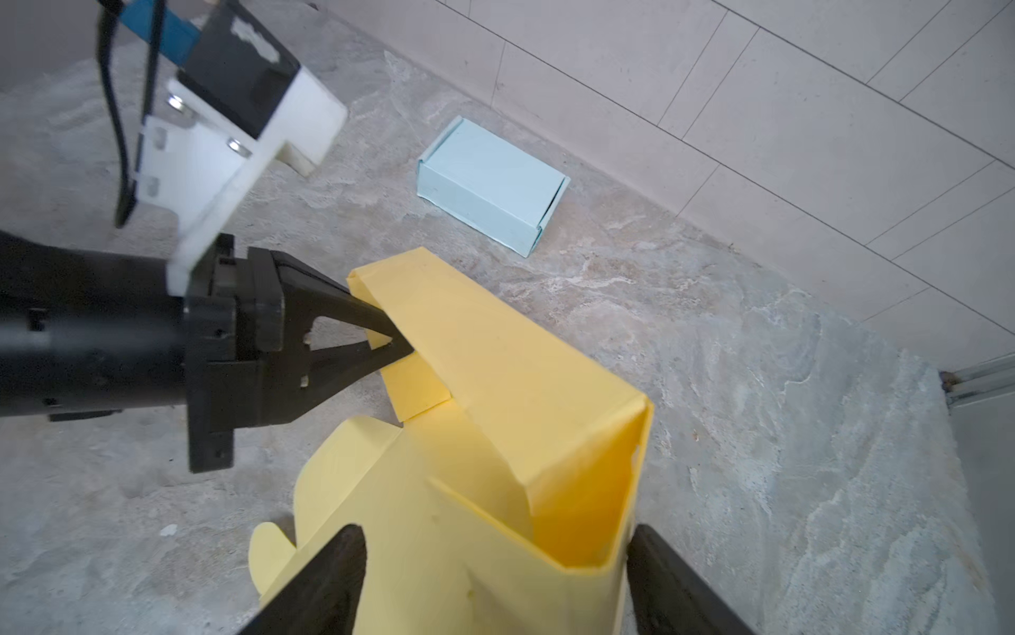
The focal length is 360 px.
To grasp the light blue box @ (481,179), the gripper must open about 11 centimetres.
